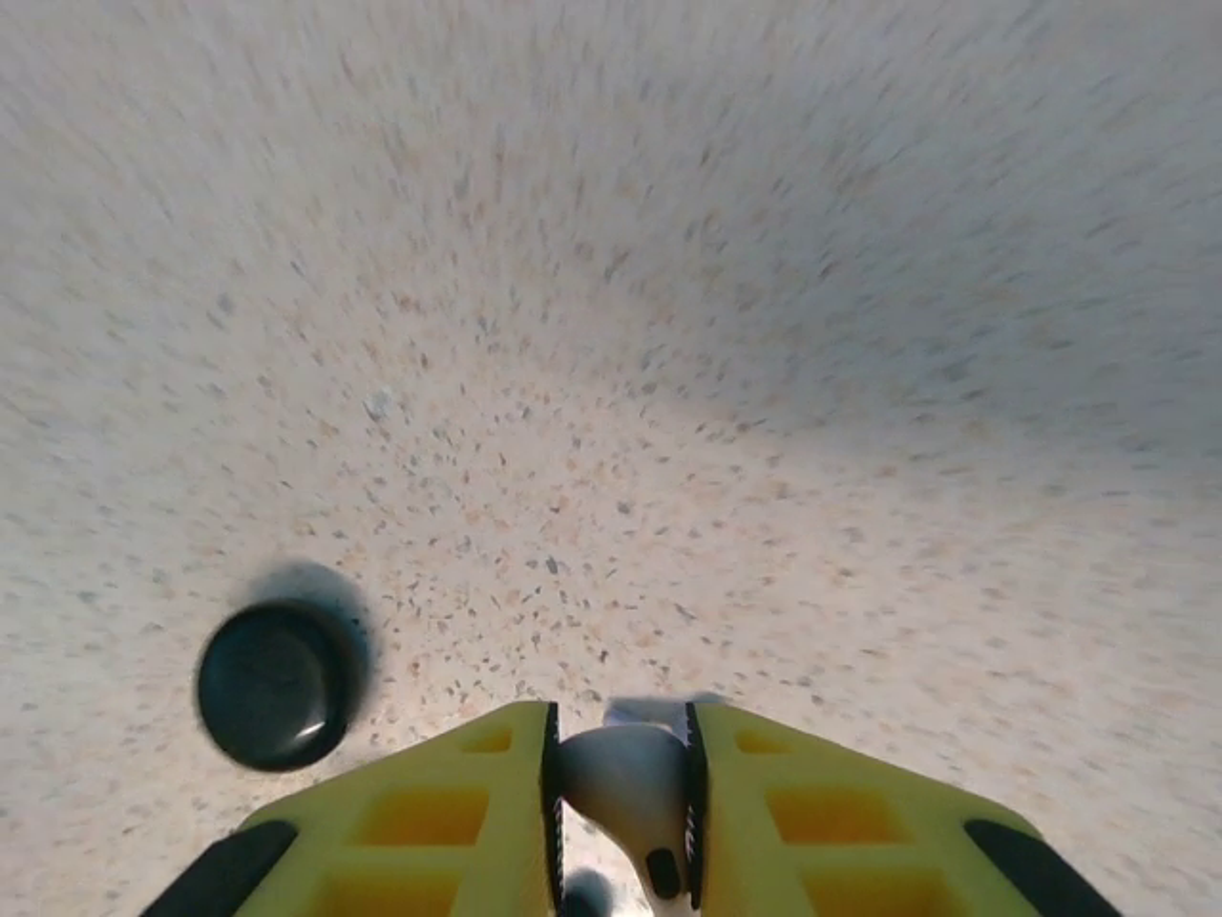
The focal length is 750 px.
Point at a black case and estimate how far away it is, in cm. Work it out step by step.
Location: (279, 684)
Edges: (282, 600), (282, 770)
Apparent size = 770 - 600 = 170 px
Physical size ≈ 4.7 cm
Distance = focal length · physical size / apparent size = 750 · 4.7 / 170 = 20.7 cm
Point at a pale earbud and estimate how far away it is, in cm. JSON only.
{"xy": [627, 788], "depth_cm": 8.4}
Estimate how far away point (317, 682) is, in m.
0.21
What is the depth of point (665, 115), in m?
0.22
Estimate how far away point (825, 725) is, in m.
0.20
